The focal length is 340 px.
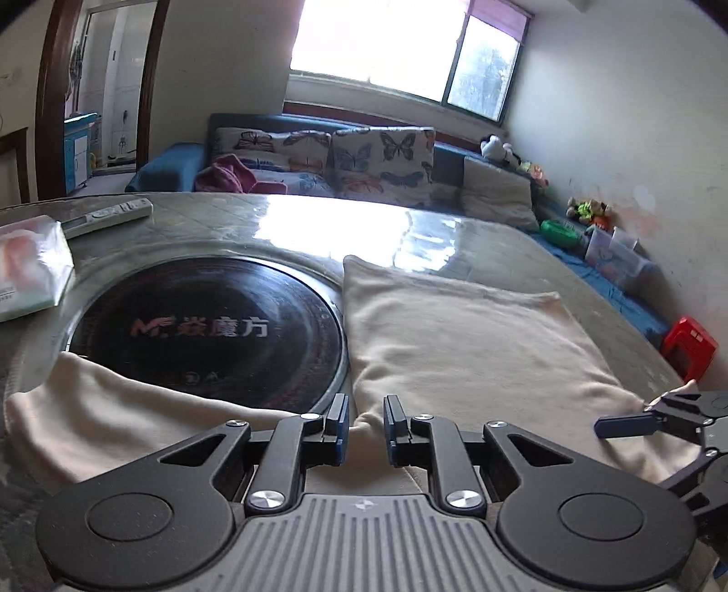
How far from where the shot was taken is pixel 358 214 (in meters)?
0.511

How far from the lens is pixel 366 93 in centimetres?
219.0

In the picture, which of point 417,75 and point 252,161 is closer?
point 252,161

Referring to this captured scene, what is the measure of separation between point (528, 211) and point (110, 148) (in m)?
4.390

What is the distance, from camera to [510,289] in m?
0.415

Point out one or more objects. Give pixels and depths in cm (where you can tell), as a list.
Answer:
- blue sofa (181, 169): 103.1 cm
- pink cloth (232, 175): 125.8 cm
- round black hob (214, 328): 24.5 cm
- red stool (690, 341)

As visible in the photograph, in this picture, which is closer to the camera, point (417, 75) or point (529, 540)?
point (529, 540)

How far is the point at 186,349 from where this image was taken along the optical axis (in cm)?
22.1

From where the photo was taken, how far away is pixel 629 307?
4.682 ft

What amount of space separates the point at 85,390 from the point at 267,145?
1682 millimetres

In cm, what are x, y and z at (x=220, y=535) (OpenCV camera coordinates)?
(-2.6, 3.8, 4.6)

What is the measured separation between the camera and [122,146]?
2826mm

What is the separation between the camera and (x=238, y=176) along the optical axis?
1.314 meters

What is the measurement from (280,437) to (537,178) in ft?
9.202

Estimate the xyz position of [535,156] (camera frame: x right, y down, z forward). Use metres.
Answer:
(1.480, -1.436, 2.438)

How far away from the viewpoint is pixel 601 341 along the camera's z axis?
0.365m

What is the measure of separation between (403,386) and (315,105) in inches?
88.66

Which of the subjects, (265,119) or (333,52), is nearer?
(265,119)
